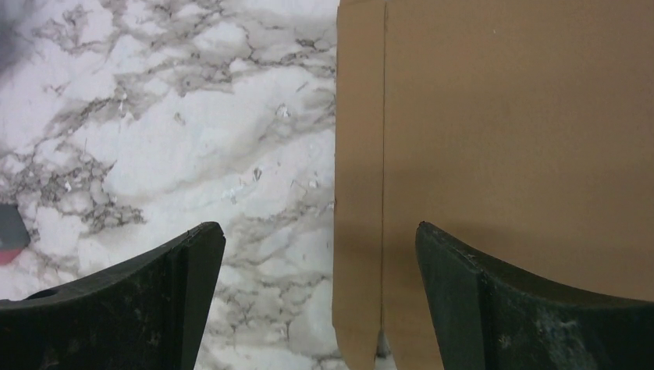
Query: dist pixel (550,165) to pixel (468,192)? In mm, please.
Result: 42
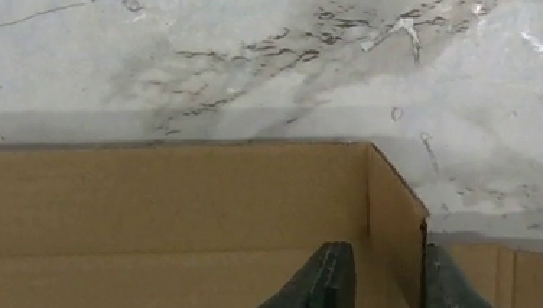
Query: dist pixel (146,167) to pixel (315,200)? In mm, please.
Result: 44
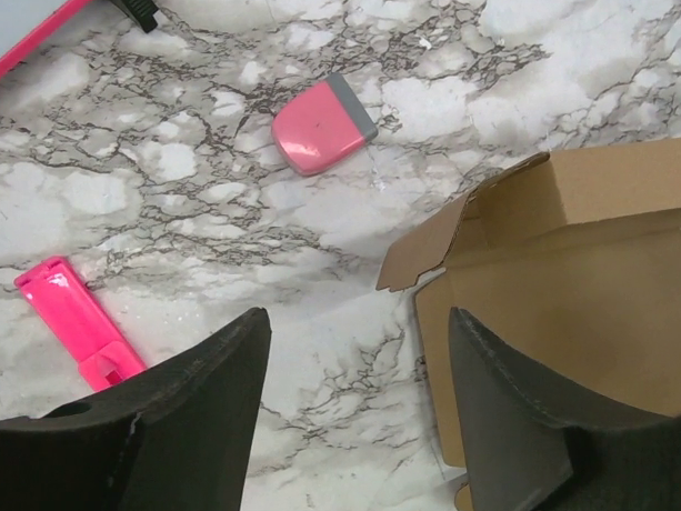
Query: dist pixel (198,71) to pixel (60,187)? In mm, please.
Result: 98
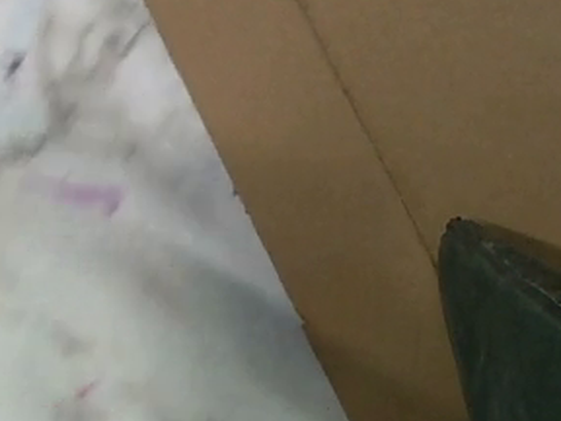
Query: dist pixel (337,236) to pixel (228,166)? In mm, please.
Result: 26
